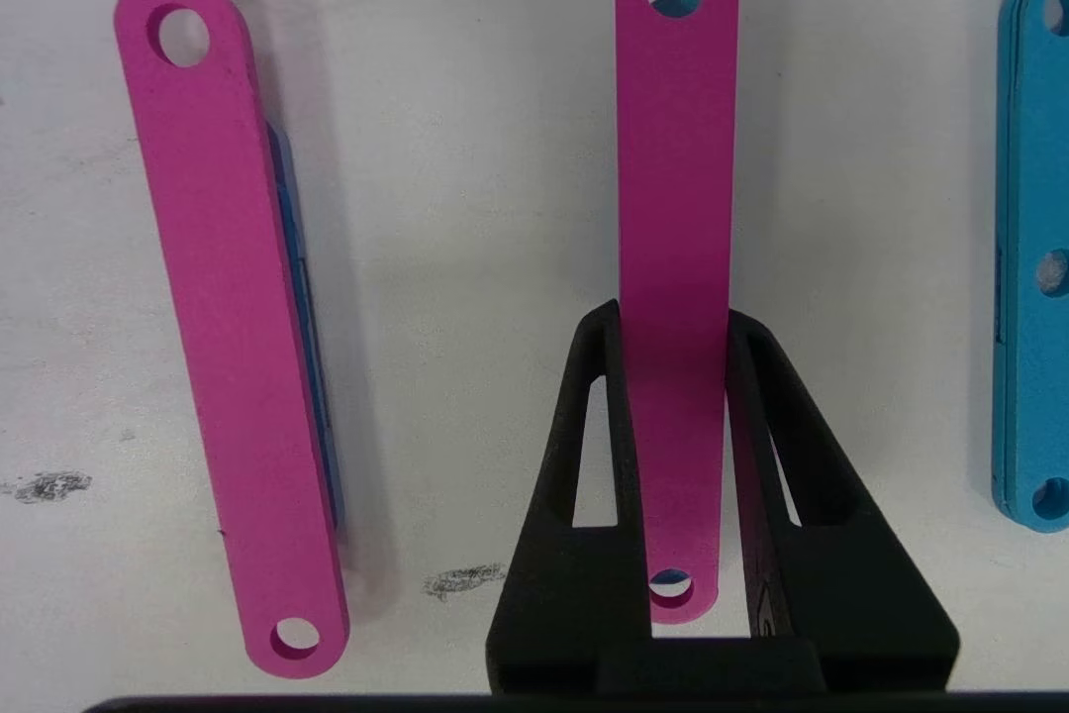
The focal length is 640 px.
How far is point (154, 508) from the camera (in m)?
0.133
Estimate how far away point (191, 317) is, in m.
0.114
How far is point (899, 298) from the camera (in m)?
0.139
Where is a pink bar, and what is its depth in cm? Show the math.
Location: (674, 227)
Edges: (621, 312), (728, 312)
Size in the image = 728 − 621 = 107 px
Physical size ≈ 1.8 cm
Depth = focal length × physical size ÷ size in the image = 640 × 1.8 ÷ 107 = 10.8 cm
